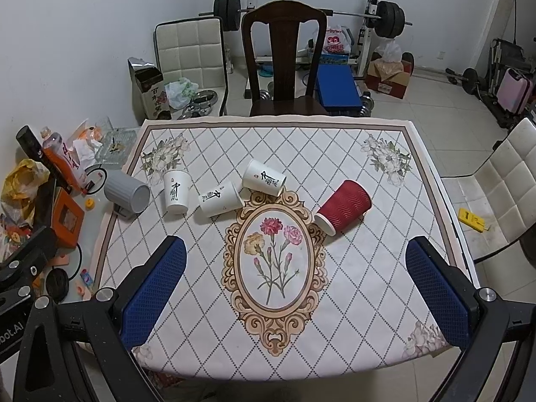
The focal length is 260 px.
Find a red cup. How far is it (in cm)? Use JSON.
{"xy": [343, 207], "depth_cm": 53.5}
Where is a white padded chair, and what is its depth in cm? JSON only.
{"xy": [514, 189], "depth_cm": 83.2}
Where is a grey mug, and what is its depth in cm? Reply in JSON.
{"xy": [126, 194], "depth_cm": 51.4}
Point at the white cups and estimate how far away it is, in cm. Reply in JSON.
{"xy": [176, 191], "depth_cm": 55.0}
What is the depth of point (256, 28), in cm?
214.7
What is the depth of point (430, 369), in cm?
81.9
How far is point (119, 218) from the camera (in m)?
0.548
